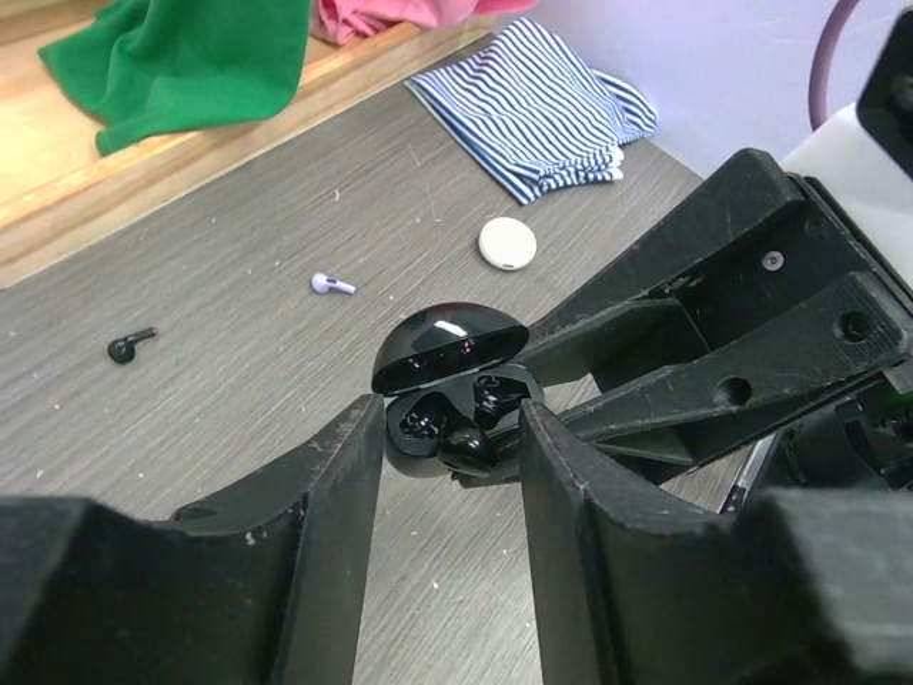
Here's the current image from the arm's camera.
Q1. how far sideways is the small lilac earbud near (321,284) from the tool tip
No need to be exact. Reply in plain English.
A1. Close to 99 mm to the left.

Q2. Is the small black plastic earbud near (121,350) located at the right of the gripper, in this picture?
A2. No

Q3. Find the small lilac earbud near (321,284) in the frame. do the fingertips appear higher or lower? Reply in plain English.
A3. In the frame, the fingertips appear lower than the small lilac earbud near (321,284).

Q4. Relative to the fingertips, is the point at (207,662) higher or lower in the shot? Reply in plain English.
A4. The point at (207,662) is lower in the shot.

